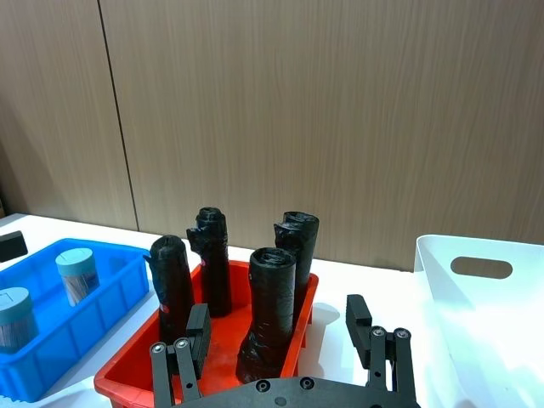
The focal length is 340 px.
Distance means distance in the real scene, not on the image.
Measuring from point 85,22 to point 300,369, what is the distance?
2.274ft

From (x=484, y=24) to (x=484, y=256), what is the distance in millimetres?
312

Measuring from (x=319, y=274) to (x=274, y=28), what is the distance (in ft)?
1.369

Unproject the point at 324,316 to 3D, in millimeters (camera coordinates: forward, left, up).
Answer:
(491, -78, -165)

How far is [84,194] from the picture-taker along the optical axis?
2.524 feet

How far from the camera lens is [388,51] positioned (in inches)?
19.06

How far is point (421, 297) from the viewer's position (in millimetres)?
398

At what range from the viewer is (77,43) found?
2.090ft

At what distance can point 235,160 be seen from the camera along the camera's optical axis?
2.048 feet

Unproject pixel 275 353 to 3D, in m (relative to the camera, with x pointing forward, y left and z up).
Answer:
(0.349, -0.005, -0.156)

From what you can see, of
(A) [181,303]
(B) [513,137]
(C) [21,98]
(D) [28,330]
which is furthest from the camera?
(C) [21,98]

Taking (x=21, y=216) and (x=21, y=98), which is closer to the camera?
(x=21, y=98)

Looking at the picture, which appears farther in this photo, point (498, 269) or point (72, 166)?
point (72, 166)

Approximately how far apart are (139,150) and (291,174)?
0.320 m

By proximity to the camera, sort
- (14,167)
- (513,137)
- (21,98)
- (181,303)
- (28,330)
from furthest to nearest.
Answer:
(14,167), (21,98), (513,137), (28,330), (181,303)

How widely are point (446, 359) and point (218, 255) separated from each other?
286mm

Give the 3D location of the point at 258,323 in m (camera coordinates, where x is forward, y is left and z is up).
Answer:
(0.346, 0.013, -0.123)

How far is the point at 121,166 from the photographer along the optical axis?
2.330ft

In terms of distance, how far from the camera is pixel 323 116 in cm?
54.7

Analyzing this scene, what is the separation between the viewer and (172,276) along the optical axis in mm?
350

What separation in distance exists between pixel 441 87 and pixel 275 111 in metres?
0.255

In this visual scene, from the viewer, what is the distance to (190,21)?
562 mm

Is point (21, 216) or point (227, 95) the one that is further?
point (21, 216)
